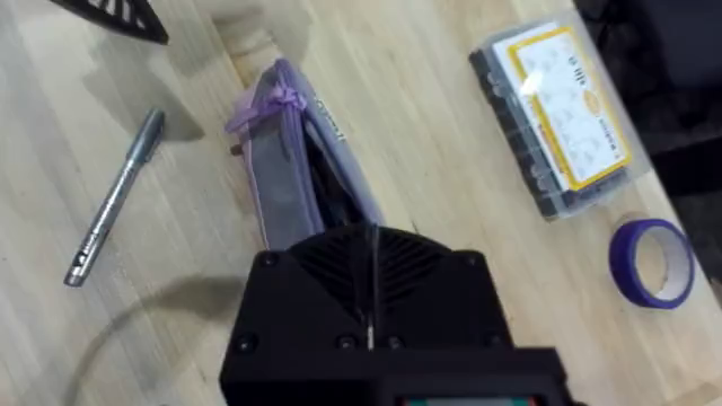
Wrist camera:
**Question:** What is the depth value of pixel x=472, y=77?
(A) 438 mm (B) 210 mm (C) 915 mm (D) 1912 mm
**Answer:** (A)

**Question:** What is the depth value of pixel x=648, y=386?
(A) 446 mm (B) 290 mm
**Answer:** (A)

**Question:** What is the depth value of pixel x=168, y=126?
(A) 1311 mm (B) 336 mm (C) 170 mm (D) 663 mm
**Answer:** (B)

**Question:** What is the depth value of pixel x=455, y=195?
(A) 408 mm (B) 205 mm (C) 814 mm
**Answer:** (A)

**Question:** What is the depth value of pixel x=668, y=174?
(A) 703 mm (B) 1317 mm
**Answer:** (B)

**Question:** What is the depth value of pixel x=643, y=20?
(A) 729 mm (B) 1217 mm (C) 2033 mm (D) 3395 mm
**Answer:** (B)

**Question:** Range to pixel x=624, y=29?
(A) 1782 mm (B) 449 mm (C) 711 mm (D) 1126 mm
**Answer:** (A)

